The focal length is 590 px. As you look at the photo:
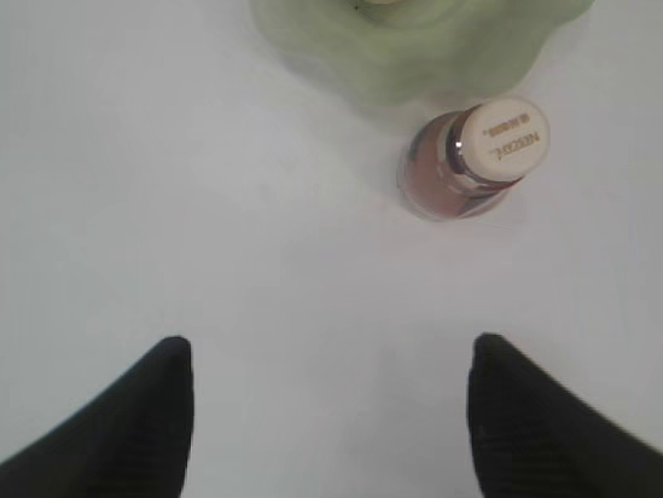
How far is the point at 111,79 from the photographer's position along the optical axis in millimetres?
393

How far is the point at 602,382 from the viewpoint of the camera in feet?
1.278

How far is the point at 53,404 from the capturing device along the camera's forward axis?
397mm

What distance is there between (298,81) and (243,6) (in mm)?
62

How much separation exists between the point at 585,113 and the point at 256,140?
0.214 m

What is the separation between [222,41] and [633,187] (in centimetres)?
28.4

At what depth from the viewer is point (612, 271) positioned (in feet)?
1.274

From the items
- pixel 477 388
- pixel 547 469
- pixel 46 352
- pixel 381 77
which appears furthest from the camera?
pixel 46 352

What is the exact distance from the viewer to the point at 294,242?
392 mm

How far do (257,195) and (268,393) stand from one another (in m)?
0.131

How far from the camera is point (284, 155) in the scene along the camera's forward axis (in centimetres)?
39.2

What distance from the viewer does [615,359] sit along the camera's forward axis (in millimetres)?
389

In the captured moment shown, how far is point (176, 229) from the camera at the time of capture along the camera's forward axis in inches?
15.50

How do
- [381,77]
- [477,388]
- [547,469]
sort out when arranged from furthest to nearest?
[381,77] > [477,388] > [547,469]

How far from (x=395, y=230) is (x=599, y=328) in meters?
0.144

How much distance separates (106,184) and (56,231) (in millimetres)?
46

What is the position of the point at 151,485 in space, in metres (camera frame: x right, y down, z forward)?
(-0.029, 0.038, 0.097)

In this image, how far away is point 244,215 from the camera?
1.288ft

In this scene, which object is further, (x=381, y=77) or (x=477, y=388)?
(x=381, y=77)

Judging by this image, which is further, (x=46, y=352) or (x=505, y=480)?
(x=46, y=352)

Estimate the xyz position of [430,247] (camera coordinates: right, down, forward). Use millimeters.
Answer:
(65, -1, 391)

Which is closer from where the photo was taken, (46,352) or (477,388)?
(477,388)

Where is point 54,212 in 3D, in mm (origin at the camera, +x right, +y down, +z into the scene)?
(-185, -25, 395)
